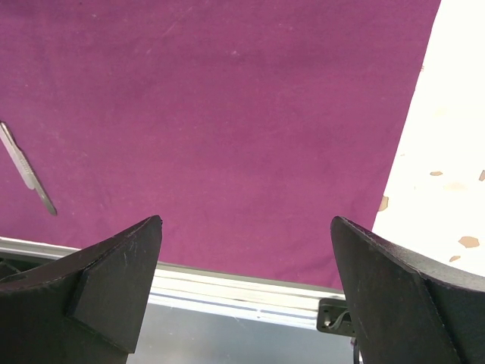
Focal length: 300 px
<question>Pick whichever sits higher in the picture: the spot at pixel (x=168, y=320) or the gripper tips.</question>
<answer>The gripper tips are higher in the picture.</answer>
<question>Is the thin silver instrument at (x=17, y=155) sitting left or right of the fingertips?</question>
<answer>The thin silver instrument at (x=17, y=155)? left.</answer>
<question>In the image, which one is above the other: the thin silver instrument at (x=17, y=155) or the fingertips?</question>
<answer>In the image, the thin silver instrument at (x=17, y=155) is above the fingertips.</answer>
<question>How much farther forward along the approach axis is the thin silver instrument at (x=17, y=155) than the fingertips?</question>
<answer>Something like 17.0cm.</answer>
